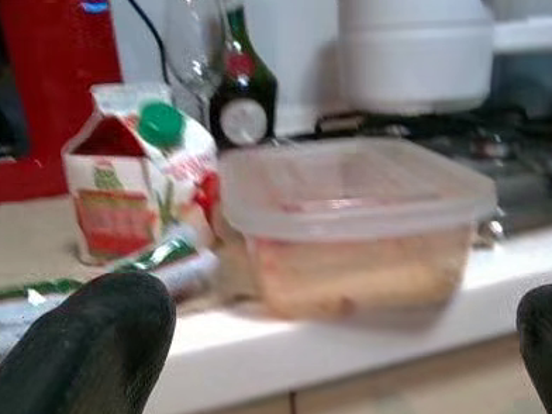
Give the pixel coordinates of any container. column 354, row 230
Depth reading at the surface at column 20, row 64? 21.6 inches
